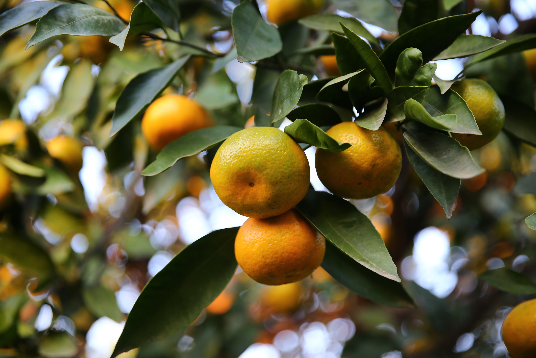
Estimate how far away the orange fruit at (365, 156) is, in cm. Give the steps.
Edges: (315, 160), (401, 160)
Actual size ≈ 4.9 cm
Size in the image = 401 - 315 = 86 px
Focal length ≈ 1040 px
Distance from the camera = focal length · actual size / size in the image = 1040 · 4.9 / 86 = 59.3 cm
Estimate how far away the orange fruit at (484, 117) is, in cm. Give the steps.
Edges: (472, 78), (472, 150)
Actual size ≈ 4.2 cm
Size in the image = 150 - 78 = 72 px
Distance from the camera = focal length · actual size / size in the image = 1040 · 4.2 / 72 = 60.7 cm
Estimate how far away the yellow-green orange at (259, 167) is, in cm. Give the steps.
Edges: (209, 172), (309, 172)
Actual size ≈ 5.5 cm
Size in the image = 309 - 209 = 100 px
Distance from the camera = focal length · actual size / size in the image = 1040 · 5.5 / 100 = 57.2 cm
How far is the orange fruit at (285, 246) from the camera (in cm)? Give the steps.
Edges: (234, 246), (325, 246)
Actual size ≈ 5.2 cm
Size in the image = 325 - 234 = 91 px
Distance from the camera = focal length · actual size / size in the image = 1040 · 5.2 / 91 = 59.4 cm
